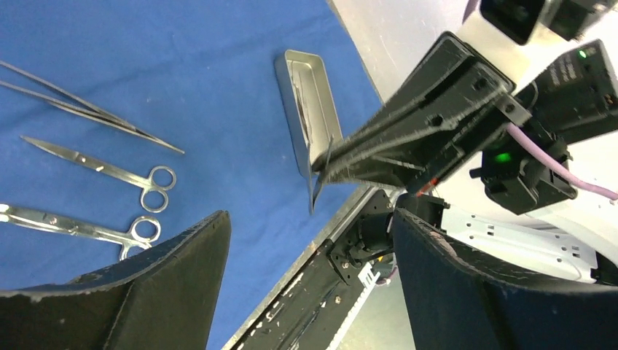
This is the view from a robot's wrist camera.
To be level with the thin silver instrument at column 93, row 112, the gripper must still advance 168 millimetres.
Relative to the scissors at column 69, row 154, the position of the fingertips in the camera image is lower.
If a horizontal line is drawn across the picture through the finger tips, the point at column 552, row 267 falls below it.
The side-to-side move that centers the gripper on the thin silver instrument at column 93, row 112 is 218 millimetres to the left.
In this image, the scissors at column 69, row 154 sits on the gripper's left.
